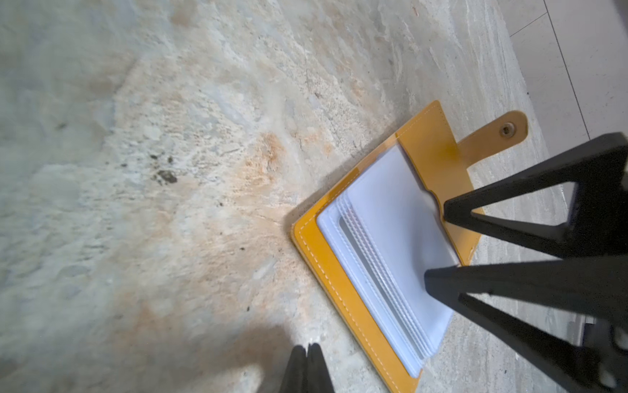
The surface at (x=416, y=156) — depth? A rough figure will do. 17 cm
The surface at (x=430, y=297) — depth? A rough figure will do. 14 cm
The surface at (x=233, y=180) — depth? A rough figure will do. 10 cm
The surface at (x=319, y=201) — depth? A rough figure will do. 12 cm
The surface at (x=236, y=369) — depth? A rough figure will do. 8 cm
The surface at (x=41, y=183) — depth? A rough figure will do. 7 cm
